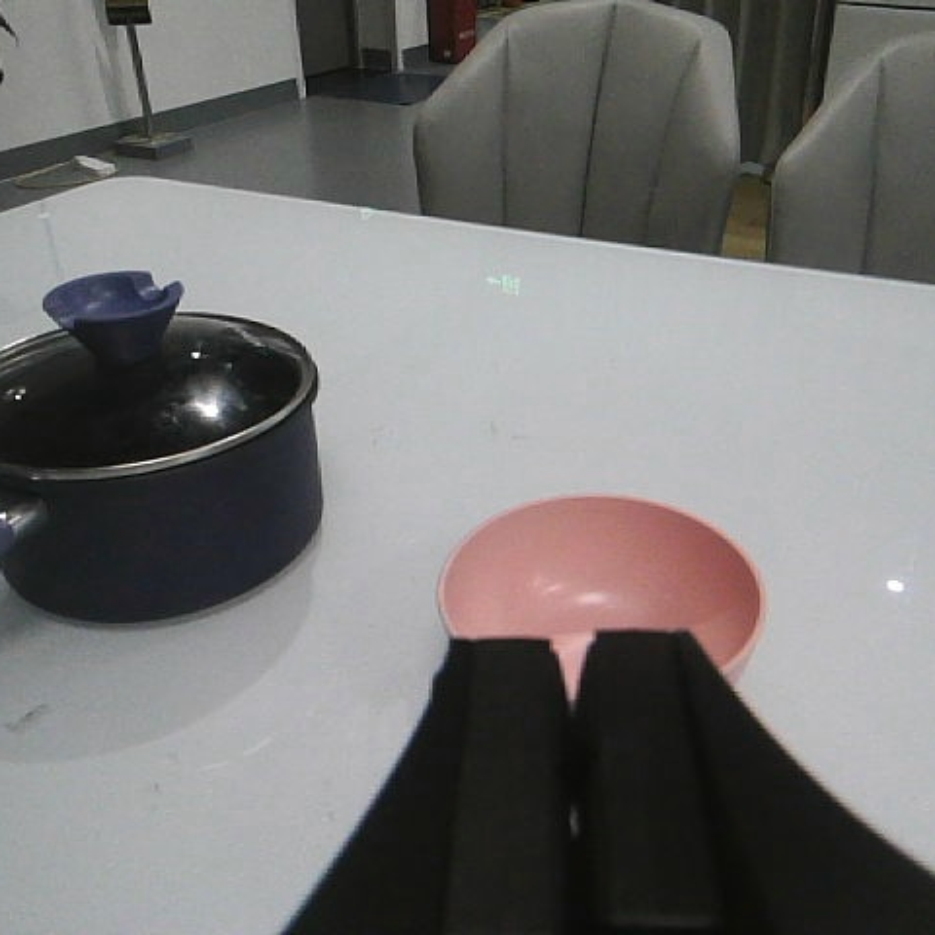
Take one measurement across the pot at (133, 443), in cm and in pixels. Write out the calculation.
Physical size ≈ 16.8 cm
Opposite edges: (126, 271), (126, 620)
Size in pixels = 620 - 271 = 349 px
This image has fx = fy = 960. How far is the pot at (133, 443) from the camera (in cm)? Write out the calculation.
Depth = focal length × physical size / size in pixels = 960 × 16.8 / 349 = 46.2 cm
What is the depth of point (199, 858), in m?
0.351
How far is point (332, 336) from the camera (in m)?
0.752
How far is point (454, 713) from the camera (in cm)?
9.5
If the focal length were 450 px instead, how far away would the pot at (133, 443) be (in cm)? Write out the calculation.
Depth = focal length × physical size / size in pixels = 450 × 16.8 / 349 = 21.7 cm
